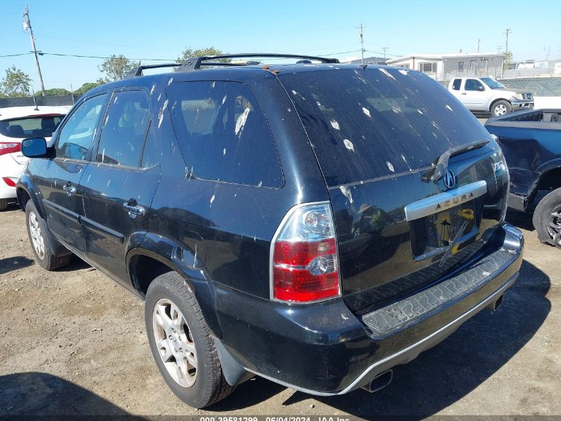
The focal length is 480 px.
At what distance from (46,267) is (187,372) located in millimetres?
2976

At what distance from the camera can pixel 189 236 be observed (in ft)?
7.93

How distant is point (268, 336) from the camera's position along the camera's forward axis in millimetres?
2092

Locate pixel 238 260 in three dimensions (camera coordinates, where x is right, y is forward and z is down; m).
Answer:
(-0.19, 2.16, 0.23)

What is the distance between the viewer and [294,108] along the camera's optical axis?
226cm

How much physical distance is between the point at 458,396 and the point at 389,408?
0.42 m

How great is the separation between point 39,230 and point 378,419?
384 cm

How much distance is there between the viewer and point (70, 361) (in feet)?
11.1

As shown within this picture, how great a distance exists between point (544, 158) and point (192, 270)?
13.3 ft

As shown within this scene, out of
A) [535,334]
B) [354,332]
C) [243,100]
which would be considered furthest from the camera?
[535,334]

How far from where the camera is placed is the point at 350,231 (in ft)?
6.82

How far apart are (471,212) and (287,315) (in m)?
1.27

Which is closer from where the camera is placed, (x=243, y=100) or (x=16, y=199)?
(x=243, y=100)

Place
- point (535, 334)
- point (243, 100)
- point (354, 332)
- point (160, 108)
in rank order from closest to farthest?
point (354, 332) < point (243, 100) < point (160, 108) < point (535, 334)

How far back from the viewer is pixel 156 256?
2665 mm

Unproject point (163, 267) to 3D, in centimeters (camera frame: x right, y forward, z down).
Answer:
(-73, 299, 36)

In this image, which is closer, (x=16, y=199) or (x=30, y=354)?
(x=30, y=354)

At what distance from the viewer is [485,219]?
2.82m

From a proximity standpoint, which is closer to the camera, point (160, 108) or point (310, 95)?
point (310, 95)

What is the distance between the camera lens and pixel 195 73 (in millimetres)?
2747

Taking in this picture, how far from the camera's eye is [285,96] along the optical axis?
90.3 inches

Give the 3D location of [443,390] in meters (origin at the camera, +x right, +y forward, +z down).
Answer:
(0.97, 2.85, 1.06)

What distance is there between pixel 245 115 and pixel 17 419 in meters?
2.20
